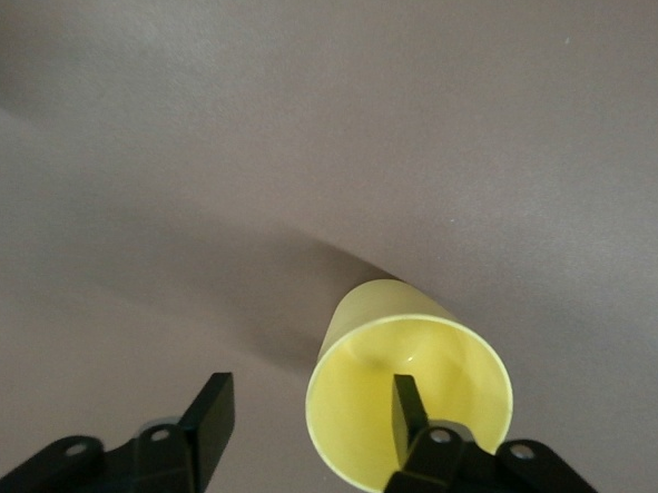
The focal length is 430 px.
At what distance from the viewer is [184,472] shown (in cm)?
9.2

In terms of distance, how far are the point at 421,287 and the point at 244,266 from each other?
0.311ft

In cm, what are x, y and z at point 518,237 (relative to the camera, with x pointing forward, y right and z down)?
(22.5, 10.0, -0.5)

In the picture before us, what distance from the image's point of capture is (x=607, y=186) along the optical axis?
0.219 meters

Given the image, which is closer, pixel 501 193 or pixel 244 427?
pixel 501 193

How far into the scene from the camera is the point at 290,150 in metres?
0.217

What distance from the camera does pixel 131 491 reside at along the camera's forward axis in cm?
8.7

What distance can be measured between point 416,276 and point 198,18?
0.549 feet

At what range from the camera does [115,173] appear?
0.722 ft

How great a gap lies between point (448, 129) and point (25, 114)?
21.0cm

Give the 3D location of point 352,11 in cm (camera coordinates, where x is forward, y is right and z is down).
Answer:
(20.5, 1.1, -11.2)

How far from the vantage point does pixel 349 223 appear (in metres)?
0.224

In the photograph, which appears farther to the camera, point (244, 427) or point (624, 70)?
point (244, 427)

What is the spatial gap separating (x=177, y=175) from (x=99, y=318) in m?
0.090

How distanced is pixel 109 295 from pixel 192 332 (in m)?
0.048

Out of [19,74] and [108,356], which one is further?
[108,356]

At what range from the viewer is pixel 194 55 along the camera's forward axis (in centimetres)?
20.9

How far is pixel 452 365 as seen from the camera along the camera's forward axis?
20.6 centimetres

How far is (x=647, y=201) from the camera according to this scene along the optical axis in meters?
0.221

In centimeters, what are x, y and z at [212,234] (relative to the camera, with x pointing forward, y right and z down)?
(22.5, -6.1, -0.6)

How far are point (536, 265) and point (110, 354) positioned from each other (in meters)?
0.237
